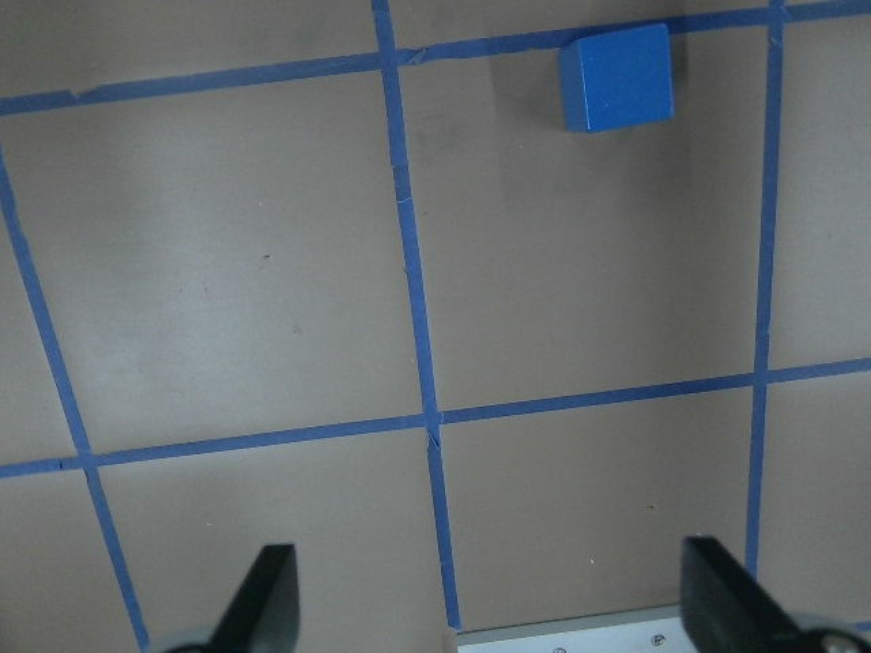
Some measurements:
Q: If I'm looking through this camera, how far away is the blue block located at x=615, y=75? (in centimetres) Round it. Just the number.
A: 34
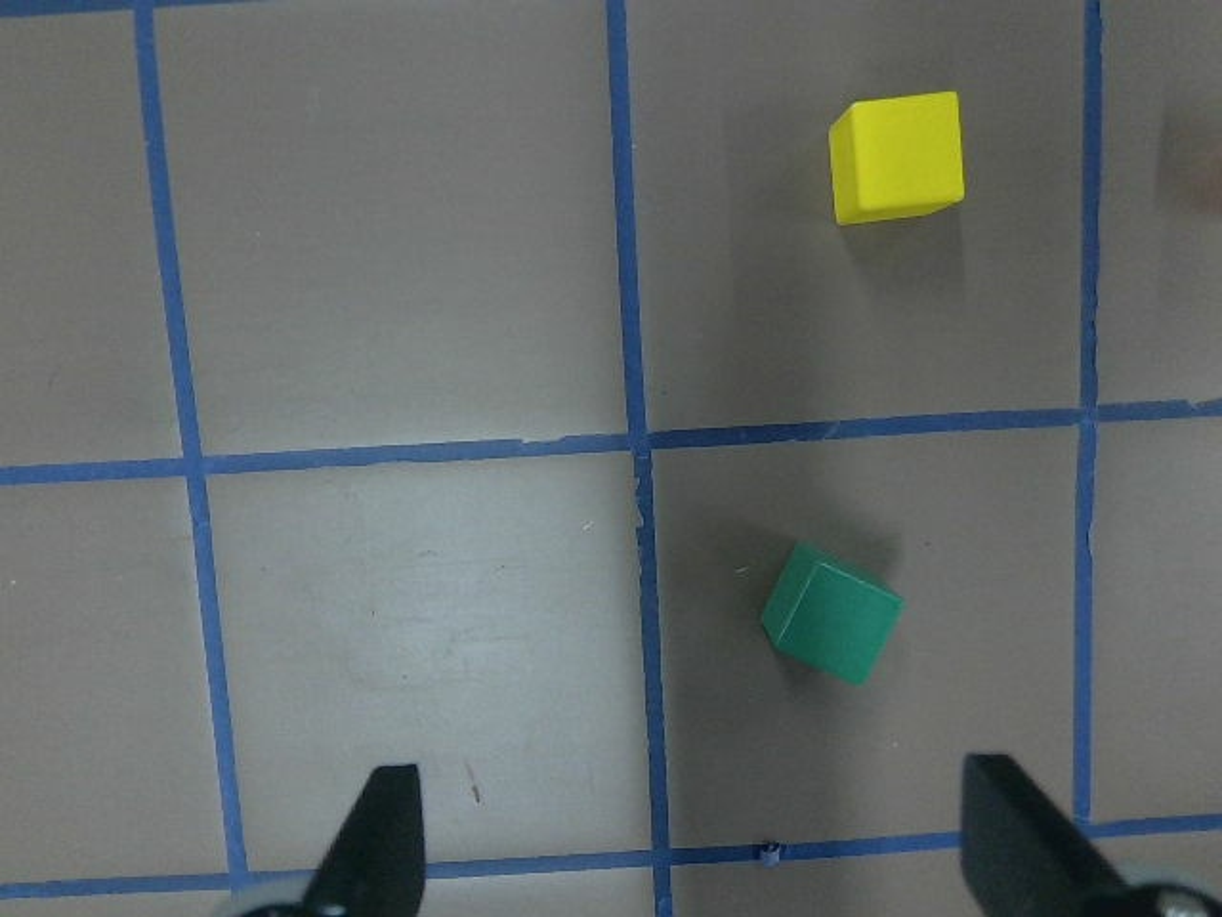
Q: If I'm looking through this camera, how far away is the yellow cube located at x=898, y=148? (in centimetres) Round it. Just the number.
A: 41
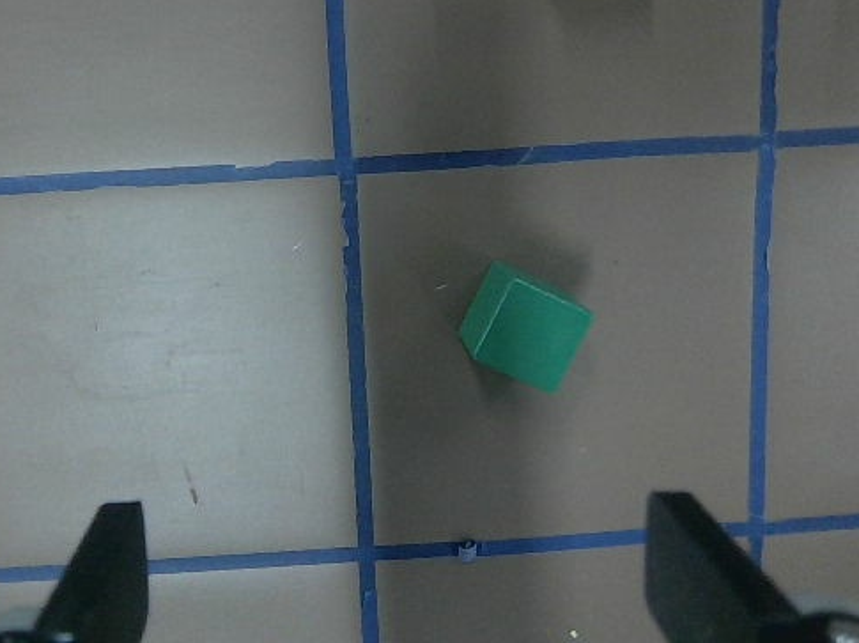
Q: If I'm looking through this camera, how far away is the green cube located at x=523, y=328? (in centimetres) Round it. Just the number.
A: 43
